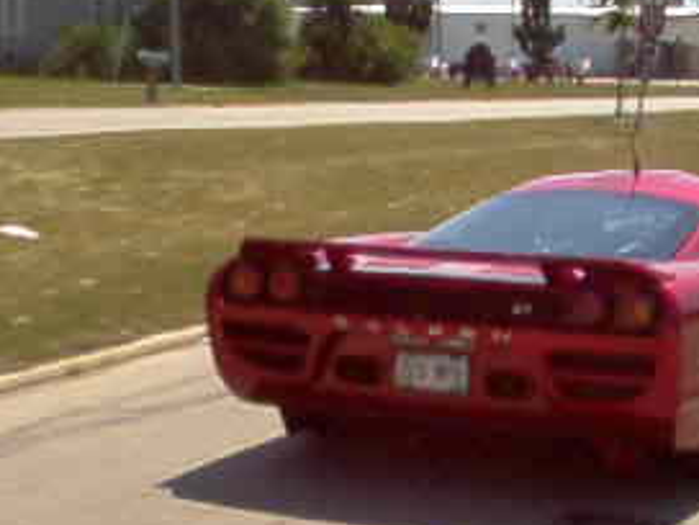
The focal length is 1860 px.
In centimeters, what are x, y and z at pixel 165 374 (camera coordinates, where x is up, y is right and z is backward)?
(-61, -100, -1014)

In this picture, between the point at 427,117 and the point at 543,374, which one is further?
the point at 427,117

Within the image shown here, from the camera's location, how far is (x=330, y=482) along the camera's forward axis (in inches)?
293

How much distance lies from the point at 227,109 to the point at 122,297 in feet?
87.9

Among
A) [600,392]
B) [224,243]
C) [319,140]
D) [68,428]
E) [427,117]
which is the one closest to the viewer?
[600,392]

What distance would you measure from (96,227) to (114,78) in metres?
44.7

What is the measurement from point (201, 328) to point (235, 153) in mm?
12384

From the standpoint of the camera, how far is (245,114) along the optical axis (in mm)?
36658

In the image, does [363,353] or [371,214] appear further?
[371,214]

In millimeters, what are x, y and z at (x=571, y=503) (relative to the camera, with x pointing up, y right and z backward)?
(-933, 864, -7183)

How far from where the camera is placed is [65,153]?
21936mm

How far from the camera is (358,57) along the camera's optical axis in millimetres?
68599

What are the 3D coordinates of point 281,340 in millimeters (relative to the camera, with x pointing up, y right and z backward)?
(-309, -269, -7341)

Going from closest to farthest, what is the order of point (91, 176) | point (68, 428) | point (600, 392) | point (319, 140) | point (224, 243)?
point (600, 392) < point (68, 428) < point (224, 243) < point (91, 176) < point (319, 140)

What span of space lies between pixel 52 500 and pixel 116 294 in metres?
5.61

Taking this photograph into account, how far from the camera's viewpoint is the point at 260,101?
45.2 meters

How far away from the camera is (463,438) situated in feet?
26.9

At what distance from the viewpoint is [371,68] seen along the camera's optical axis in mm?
68888

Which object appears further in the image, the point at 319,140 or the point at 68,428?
the point at 319,140

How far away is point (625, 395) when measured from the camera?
6.71 m

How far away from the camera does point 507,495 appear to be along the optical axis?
7.28 m

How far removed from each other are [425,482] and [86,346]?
3.81 m

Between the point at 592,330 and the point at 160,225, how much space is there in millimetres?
10557
